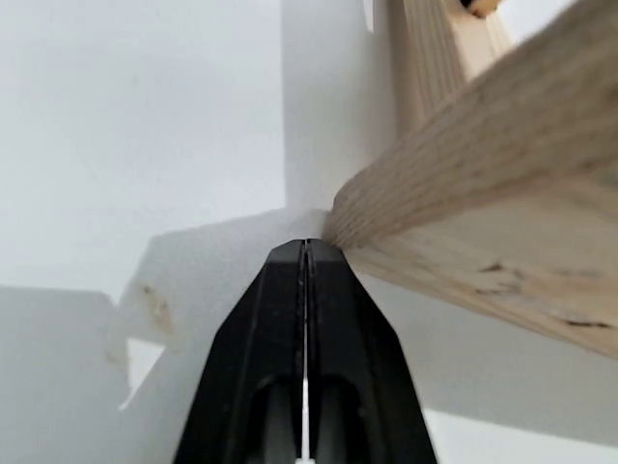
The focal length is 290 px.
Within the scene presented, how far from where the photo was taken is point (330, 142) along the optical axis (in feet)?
0.398

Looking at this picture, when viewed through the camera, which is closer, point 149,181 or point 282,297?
point 282,297

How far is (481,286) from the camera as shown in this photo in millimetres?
80

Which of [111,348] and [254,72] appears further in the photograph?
[254,72]

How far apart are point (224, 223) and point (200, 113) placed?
0.043m

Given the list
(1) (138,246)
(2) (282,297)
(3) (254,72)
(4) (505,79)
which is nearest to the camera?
(4) (505,79)

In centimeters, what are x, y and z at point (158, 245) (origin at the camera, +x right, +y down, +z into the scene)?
(-4.7, 0.2, 9.3)

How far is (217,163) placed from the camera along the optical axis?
0.105 metres

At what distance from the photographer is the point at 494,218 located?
49 millimetres

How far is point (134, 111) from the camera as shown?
10.2cm

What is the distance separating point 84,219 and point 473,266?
0.361 feet

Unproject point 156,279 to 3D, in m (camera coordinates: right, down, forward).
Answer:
(-0.047, 0.013, 0.091)

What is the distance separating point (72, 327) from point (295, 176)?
0.084 meters

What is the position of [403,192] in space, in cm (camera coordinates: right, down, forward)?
(2.1, -1.0, 6.3)

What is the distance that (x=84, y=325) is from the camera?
0.274 ft

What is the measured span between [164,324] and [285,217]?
0.170 feet

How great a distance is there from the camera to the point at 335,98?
0.130 meters

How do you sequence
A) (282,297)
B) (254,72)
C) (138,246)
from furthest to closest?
(254,72)
(138,246)
(282,297)

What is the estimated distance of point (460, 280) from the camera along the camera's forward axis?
80mm

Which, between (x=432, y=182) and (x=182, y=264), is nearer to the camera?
(x=432, y=182)

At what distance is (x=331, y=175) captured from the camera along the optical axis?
0.117 m

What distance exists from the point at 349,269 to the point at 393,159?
0.028m
